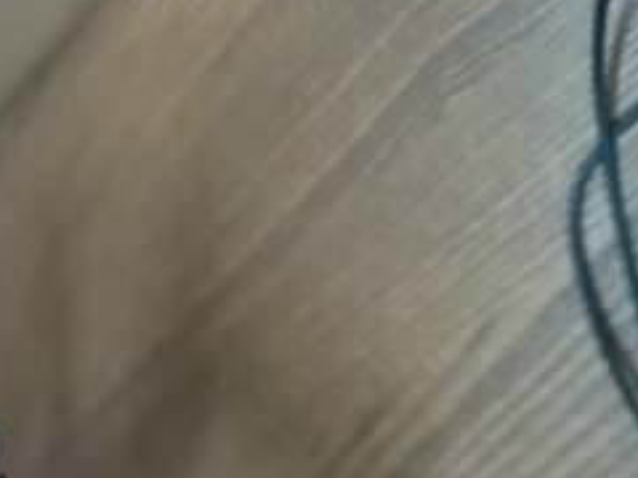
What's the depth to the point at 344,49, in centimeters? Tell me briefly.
The distance from the camera to the point at 344,49 is 38.2 cm.
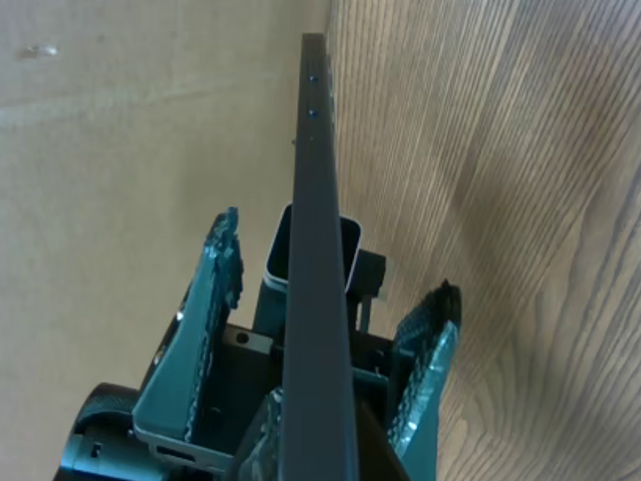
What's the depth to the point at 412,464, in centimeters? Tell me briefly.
The distance from the camera to the point at 412,464 is 17.4 cm.
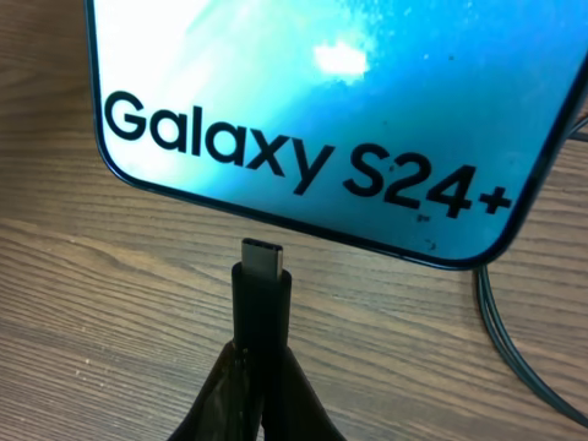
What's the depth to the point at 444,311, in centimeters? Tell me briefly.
The distance from the camera to the point at 444,311 is 27.6 cm.
